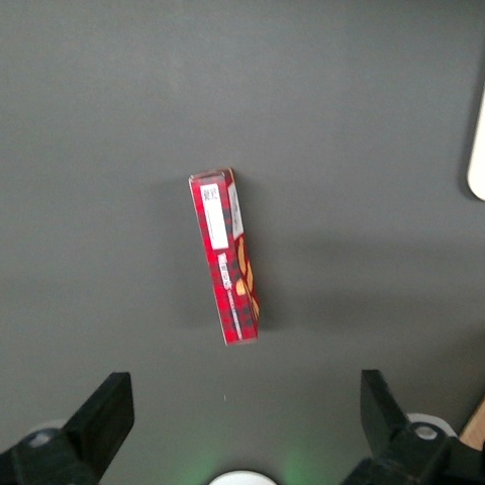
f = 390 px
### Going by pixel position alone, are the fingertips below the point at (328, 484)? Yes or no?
no

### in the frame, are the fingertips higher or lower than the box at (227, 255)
lower

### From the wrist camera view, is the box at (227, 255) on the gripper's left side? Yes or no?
yes

